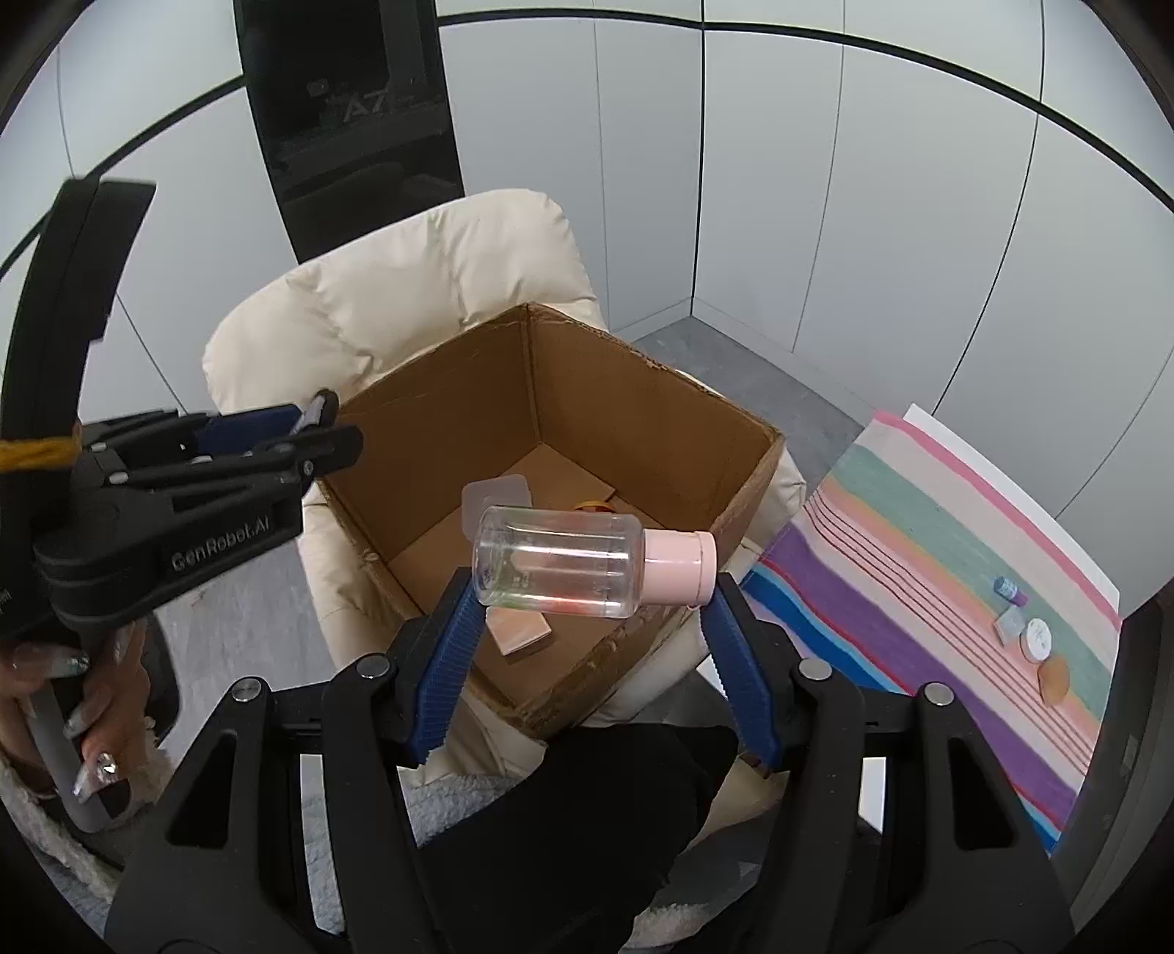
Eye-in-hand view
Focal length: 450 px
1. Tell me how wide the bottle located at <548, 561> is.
Around 3 centimetres
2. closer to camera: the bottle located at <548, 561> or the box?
The bottle
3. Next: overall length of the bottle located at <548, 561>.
Around 6 centimetres
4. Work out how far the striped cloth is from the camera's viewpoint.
Around 40 centimetres
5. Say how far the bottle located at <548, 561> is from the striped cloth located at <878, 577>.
Around 44 centimetres
